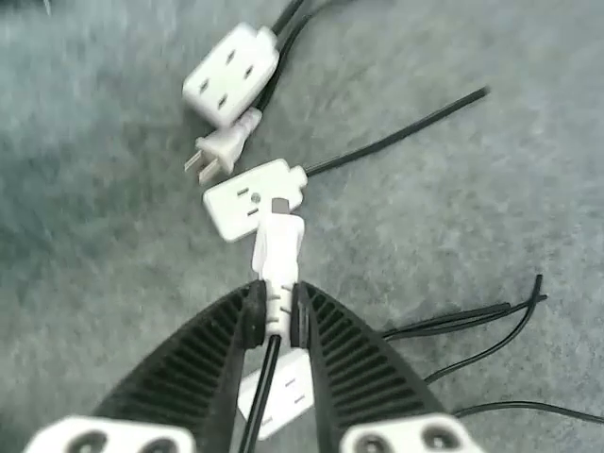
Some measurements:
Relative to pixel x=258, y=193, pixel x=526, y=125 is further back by 56mm.
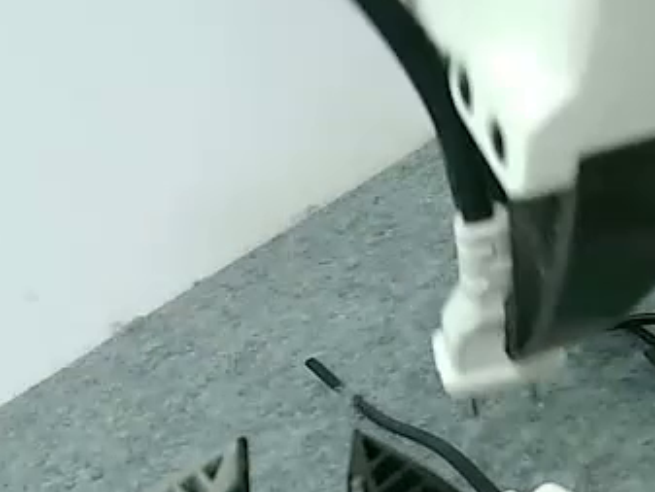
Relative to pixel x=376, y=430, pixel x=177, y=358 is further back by 99mm.
